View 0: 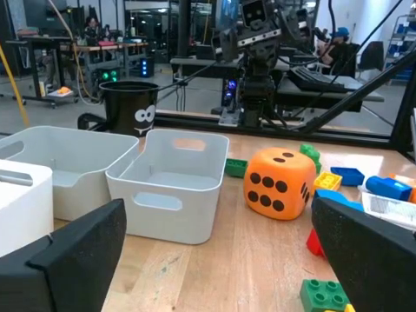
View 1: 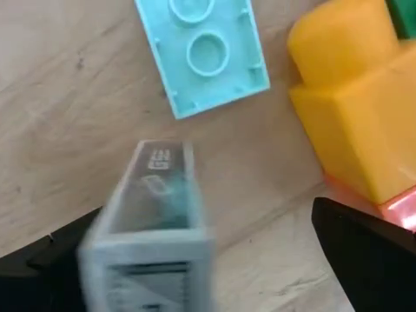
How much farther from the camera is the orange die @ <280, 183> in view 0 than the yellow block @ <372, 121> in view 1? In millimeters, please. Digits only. 285
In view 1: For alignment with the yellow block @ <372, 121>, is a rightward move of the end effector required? yep
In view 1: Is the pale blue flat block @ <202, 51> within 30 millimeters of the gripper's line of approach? nope
